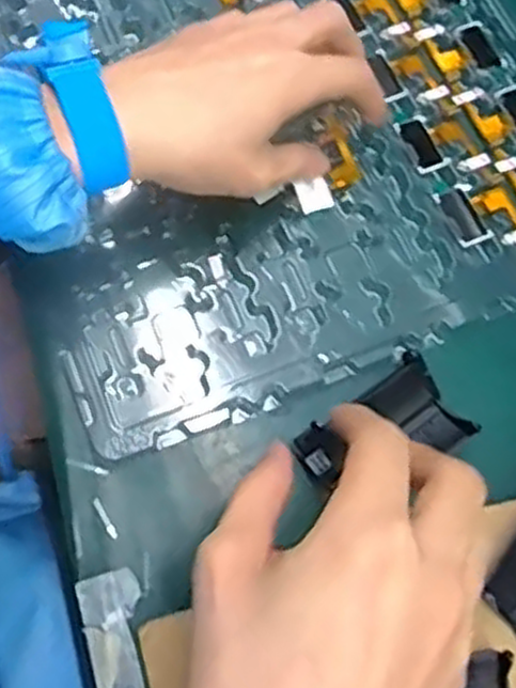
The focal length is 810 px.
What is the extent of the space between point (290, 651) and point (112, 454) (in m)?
0.148

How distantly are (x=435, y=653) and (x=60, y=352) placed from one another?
0.212m

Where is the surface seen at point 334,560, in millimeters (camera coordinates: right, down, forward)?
(21, 62, 258)

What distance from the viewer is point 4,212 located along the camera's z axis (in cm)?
29.5

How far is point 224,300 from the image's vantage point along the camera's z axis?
1.336ft

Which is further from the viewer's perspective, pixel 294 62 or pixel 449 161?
pixel 449 161

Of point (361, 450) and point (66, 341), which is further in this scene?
point (66, 341)

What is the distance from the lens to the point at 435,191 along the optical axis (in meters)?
0.429

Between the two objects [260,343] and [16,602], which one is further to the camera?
[16,602]

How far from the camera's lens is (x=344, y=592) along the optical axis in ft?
0.829

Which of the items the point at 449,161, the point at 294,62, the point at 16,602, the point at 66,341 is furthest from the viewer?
the point at 16,602

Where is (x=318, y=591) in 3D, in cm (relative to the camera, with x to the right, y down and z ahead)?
(1.6, 7.0, 25.4)

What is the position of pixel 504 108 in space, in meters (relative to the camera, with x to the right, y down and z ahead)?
(0.132, -0.129, 0.446)

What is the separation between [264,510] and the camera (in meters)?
0.297

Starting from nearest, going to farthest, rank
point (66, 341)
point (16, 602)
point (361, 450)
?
point (361, 450) < point (66, 341) < point (16, 602)

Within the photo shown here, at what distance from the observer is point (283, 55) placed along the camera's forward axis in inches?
13.86

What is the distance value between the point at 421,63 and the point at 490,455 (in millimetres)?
211

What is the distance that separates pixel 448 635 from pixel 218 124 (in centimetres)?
20.3

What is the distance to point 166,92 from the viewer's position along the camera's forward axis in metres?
0.325

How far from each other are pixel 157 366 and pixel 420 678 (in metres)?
0.185

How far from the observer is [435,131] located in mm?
438

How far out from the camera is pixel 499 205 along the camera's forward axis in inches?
17.04

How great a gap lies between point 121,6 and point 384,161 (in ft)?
0.565
